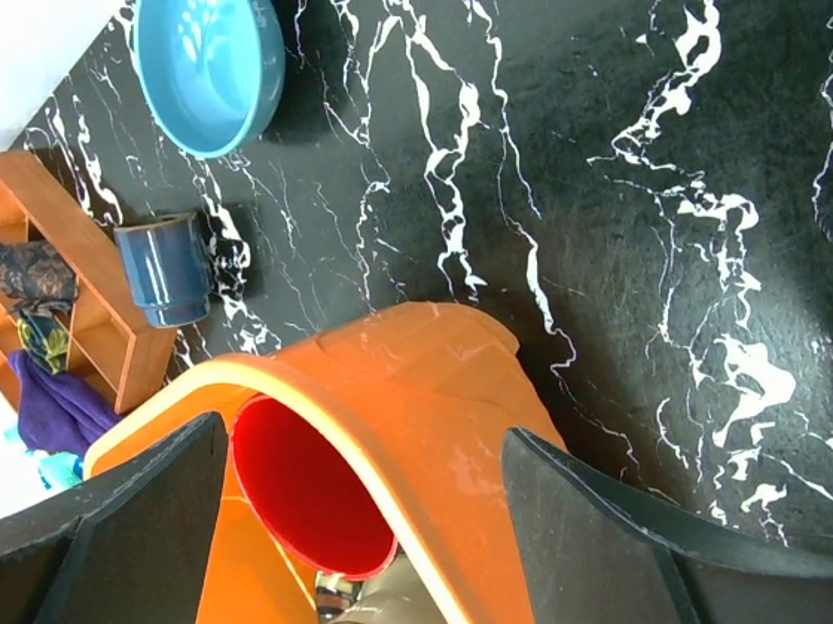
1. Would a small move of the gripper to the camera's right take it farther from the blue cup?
yes
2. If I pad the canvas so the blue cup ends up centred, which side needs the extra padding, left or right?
left
